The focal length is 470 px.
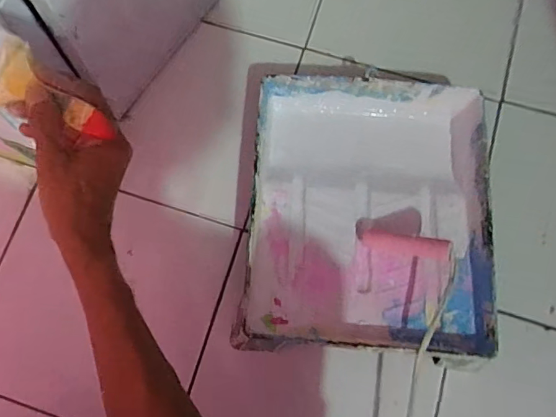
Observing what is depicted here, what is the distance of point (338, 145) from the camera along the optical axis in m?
0.655

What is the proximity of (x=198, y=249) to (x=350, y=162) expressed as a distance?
0.237m

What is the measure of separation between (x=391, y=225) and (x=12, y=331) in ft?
1.668

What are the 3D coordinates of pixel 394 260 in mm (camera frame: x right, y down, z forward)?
(144, 65, 599)

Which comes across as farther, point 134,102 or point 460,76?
point 460,76

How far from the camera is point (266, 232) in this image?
0.598m

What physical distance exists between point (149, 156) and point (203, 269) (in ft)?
0.588

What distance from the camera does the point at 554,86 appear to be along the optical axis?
0.782 meters

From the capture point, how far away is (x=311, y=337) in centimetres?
55.6

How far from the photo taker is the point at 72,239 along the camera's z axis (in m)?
0.346

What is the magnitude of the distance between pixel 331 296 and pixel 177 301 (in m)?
0.196

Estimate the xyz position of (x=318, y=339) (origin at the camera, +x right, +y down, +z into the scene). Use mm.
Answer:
(46, 153, 557)

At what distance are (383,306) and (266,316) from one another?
0.469 feet

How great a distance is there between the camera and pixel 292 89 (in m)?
0.646

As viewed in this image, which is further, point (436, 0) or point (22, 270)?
point (436, 0)

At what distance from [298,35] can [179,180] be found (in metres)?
0.289

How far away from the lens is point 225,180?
0.655m

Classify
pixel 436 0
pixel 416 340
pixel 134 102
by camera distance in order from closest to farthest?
pixel 416 340 < pixel 134 102 < pixel 436 0

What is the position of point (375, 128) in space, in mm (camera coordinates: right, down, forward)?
(134, -110, 666)

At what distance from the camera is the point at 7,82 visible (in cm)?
36.1

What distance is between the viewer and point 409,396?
1.773 ft

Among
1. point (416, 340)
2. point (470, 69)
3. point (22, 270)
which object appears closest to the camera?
point (416, 340)
